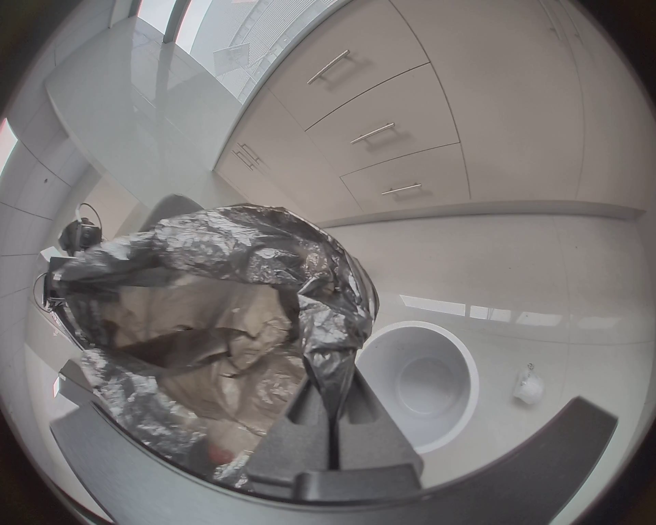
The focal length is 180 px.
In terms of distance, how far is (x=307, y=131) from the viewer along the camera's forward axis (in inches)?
21.07

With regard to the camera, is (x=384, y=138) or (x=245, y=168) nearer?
(x=384, y=138)

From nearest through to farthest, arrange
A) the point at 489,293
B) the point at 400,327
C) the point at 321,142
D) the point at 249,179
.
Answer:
the point at 400,327 → the point at 489,293 → the point at 321,142 → the point at 249,179

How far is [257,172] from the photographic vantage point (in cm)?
85.3

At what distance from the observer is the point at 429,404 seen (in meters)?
0.34

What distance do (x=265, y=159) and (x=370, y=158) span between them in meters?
0.50

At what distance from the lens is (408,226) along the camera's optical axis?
75.6cm

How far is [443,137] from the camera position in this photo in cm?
36.6

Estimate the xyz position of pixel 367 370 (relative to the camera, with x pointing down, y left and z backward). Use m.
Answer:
(0.234, -0.086, -0.340)

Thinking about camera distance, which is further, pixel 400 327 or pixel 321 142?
pixel 321 142

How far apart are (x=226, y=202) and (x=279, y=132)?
71.0 centimetres

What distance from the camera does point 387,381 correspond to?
15.88 inches

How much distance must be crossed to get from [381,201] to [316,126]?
14.93 inches

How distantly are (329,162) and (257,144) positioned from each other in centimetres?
35.4

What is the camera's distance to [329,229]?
1.16m

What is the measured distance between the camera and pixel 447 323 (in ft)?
1.48

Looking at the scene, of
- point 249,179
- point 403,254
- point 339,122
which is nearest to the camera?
point 339,122

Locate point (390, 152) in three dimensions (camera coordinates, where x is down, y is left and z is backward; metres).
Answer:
(-0.345, -0.197, -0.490)

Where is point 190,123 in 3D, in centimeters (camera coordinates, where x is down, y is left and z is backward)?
(-92.0, 91.9, -79.5)

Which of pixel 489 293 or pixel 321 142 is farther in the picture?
pixel 321 142

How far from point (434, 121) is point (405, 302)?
1.829 ft

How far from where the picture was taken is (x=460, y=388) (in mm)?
249

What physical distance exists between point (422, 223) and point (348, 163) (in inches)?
16.11
